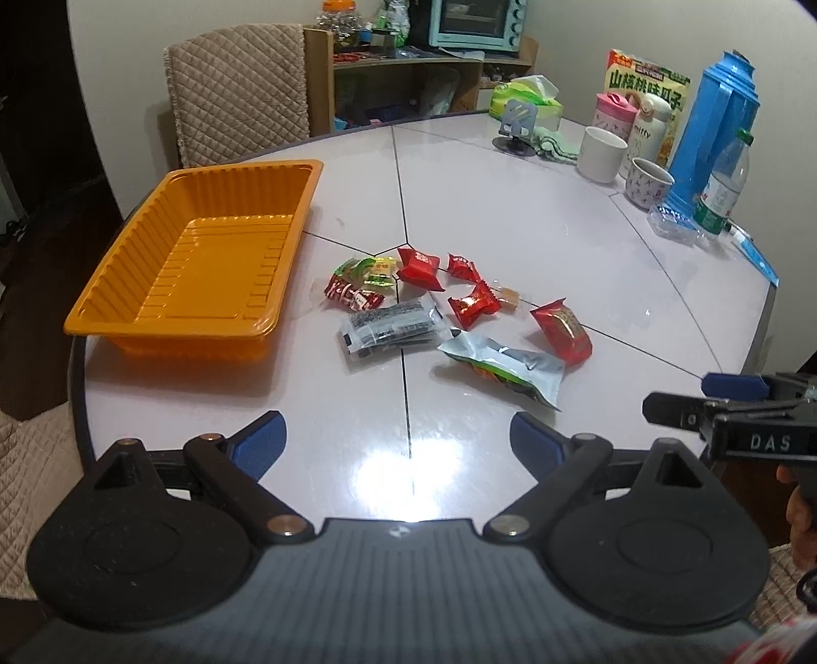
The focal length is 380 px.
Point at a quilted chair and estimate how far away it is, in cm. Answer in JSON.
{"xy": [237, 92], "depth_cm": 92.3}
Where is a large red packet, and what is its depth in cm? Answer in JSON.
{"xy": [561, 329], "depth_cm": 31.9}
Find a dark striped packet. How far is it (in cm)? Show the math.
Location: (390, 327)
Opposite edges: (343, 342), (442, 316)
Size in pixels = √((442 − 343)² + (342 − 316)²) = 102 px
Physical size ≈ 9.0 cm
Depth = focal length × physical size / size in pixels = 380 × 9.0 / 102 = 33.5 cm
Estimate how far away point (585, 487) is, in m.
0.070
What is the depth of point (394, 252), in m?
0.421
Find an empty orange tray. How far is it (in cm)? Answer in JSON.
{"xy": [152, 266], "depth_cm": 36.7}
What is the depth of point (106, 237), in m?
1.587
